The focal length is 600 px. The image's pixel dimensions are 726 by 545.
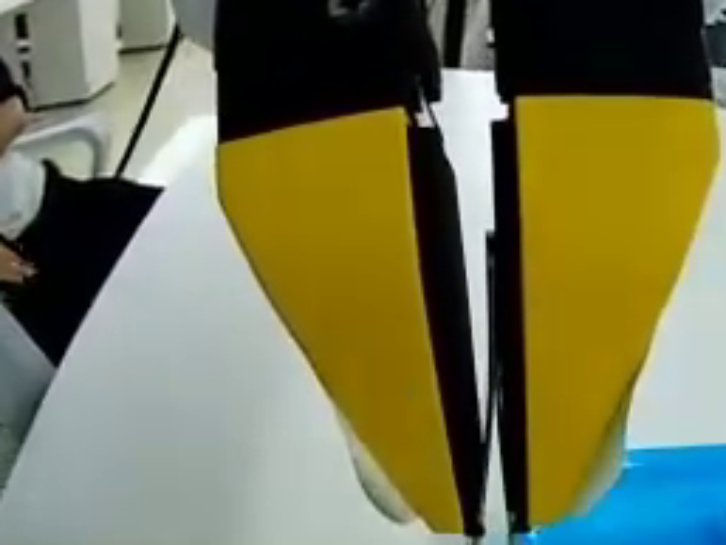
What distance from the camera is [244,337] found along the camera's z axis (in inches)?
12.82

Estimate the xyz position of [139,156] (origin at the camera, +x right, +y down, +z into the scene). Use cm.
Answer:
(-93.0, -49.0, 232.1)

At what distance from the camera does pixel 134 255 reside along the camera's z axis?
0.398 m

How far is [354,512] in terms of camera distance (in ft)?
0.766

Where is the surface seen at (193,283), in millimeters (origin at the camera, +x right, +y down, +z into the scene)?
(-107, 4, 368)

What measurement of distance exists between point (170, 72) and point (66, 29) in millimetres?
734

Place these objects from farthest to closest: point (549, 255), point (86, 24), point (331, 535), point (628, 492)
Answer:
point (86, 24), point (331, 535), point (628, 492), point (549, 255)

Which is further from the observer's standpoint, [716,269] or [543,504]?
[716,269]

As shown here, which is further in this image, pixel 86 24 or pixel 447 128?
pixel 86 24

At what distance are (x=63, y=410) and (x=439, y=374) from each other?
11.23 inches

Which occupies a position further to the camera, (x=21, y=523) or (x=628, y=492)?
(x=21, y=523)

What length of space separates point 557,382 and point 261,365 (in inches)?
10.36

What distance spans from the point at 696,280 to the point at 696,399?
0.124 metres

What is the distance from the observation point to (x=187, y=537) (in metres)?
0.225

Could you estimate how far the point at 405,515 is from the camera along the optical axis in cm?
6.4

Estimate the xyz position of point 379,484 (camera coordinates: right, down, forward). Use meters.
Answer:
(0.001, 0.023, 0.064)

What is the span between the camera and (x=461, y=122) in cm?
58.4

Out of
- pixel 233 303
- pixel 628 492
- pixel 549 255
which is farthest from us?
pixel 233 303

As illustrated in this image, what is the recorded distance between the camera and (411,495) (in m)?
0.063

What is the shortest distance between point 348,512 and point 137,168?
7.380ft

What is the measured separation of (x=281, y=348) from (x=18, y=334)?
153 millimetres

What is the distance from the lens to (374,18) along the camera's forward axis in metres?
0.059

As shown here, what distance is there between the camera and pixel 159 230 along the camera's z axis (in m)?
0.424
